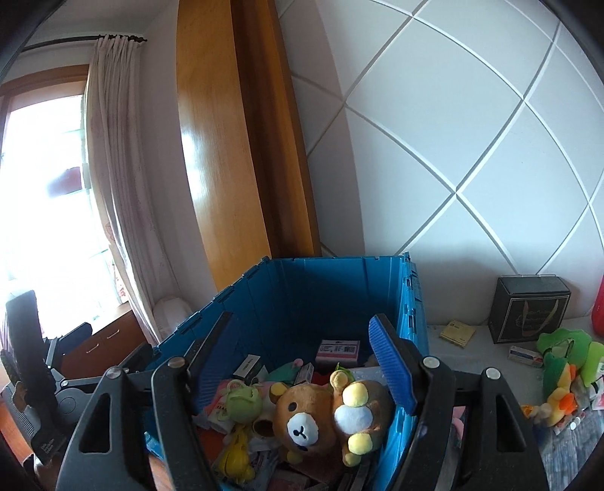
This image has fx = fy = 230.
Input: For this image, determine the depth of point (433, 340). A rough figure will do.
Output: 0.61 meters.
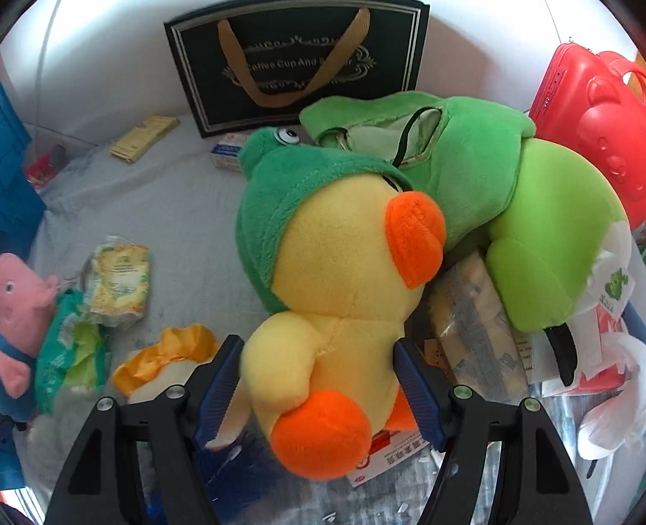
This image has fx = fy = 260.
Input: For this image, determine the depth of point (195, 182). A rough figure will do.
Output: 0.26 meters.
